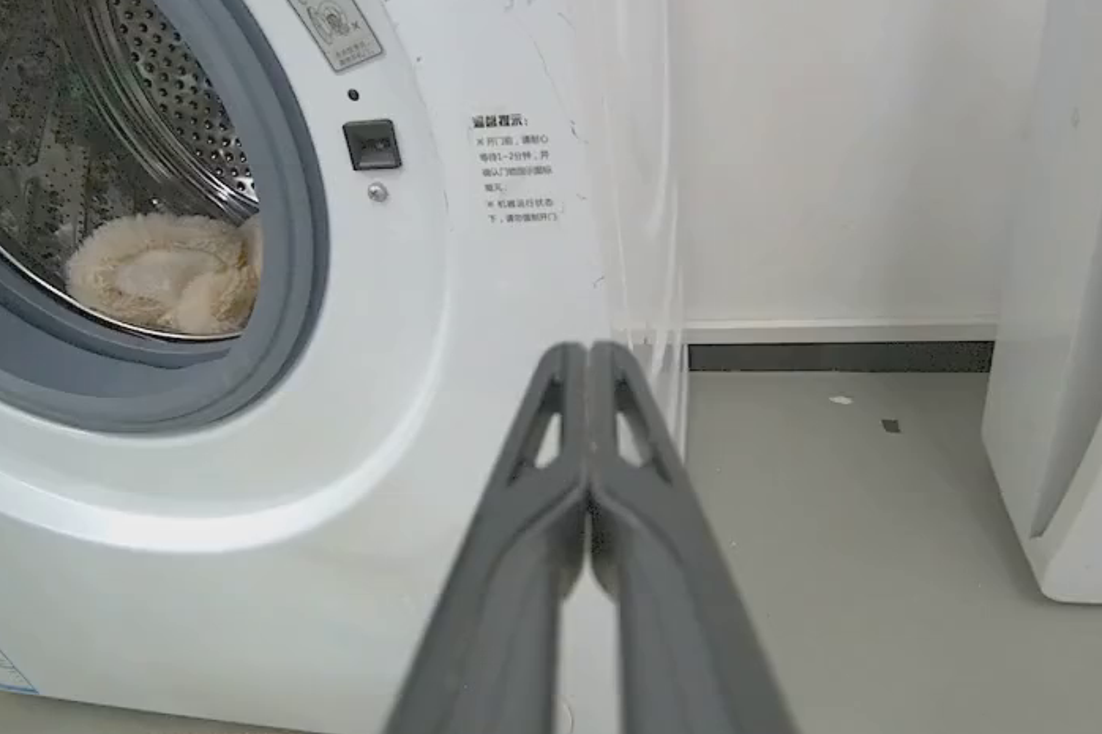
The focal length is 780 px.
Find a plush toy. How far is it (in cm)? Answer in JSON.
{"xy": [166, 267], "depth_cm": 54.5}
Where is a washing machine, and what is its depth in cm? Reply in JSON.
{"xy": [207, 475], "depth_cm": 48.0}
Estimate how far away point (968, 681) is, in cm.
59.3
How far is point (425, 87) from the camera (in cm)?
30.3
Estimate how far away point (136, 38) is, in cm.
60.9
